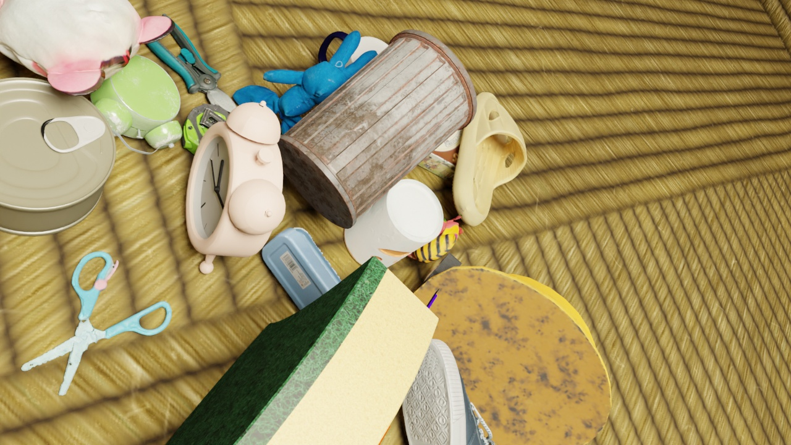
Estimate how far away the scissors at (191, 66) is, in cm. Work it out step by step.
Edge pixels: (171, 32), (235, 107)
Real span parallel to the image plane ≈ 11.7 cm
Apparent span = √((235 - 171)² + (107 - 32)²) = 99 px
Focal length ≈ 570 px
Depth = focal length · real span / apparent span = 570 · 11.7 / 99 = 67.4 cm
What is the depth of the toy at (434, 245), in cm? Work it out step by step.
Edge pixels: (413, 259), (460, 216)
Real span parallel to the image plane ≈ 8.3 cm
Apparent span = √((460 - 413)² + (259 - 216)²) = 64 px
Depth = focal length · real span / apparent span = 570 · 8.3 / 64 = 73.9 cm
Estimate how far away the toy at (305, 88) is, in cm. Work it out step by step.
Edge pixels: (233, 96), (376, 53)
Real span parallel to the image plane ≈ 17.8 cm
Apparent span = √((376 - 233)² + (96 - 53)²) = 149 px
Depth = focal length · real span / apparent span = 570 · 17.8 / 149 = 68.1 cm
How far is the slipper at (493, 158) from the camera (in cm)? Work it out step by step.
Edge pixels: (496, 97), (465, 223)
Real span parallel to the image plane ≈ 19.0 cm
Apparent span = √((496 - 465)² + (223 - 97)²) = 130 px
Depth = focal length · real span / apparent span = 570 · 19.0 / 130 = 83.3 cm
